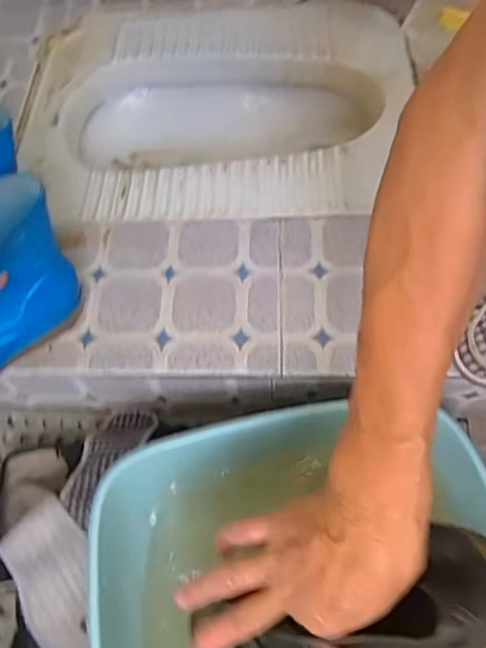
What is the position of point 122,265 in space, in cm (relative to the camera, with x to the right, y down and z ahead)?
(-12.9, -6.3, 58.7)

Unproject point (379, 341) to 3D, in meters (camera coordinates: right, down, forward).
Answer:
(0.072, 0.009, 0.303)

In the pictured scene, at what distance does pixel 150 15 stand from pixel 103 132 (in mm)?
178

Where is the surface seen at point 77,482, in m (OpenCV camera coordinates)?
(-0.156, 0.148, 0.519)

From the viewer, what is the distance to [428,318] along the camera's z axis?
298mm

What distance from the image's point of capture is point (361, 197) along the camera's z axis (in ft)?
1.958

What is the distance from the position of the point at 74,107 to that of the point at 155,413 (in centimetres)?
45.6

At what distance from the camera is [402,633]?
313 millimetres

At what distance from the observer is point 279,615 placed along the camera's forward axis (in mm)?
343

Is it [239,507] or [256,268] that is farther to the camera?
[256,268]

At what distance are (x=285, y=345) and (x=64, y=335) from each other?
0.216 m

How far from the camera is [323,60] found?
731mm

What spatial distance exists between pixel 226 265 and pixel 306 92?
0.338 metres

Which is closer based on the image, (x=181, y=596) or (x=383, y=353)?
(x=383, y=353)

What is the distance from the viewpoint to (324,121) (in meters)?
0.786

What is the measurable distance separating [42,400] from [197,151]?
0.433 metres

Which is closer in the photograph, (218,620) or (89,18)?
(218,620)

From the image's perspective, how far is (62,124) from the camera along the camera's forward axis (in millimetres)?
728

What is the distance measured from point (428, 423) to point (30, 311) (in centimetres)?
35.9

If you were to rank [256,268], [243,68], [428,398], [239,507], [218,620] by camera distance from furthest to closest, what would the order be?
[243,68]
[256,268]
[239,507]
[218,620]
[428,398]

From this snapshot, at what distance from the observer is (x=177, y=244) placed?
1.941 ft

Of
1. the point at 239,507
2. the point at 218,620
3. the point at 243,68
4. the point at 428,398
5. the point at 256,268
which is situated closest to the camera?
the point at 428,398

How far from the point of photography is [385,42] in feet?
2.391
